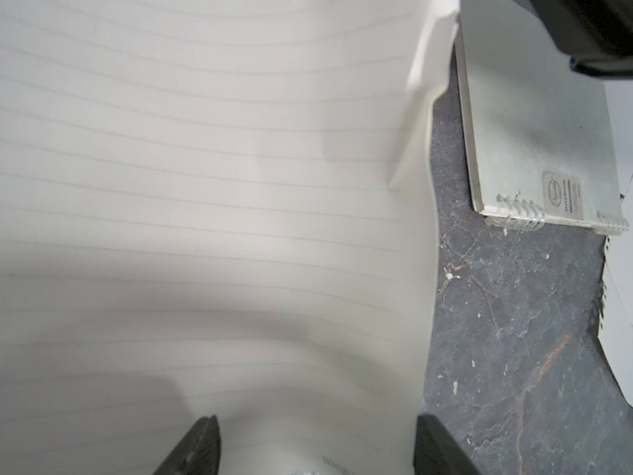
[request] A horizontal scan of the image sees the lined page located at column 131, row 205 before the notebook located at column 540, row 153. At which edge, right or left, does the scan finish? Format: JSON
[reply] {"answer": "right"}
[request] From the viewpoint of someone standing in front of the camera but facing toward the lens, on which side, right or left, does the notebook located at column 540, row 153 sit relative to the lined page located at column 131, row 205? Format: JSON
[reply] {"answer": "left"}
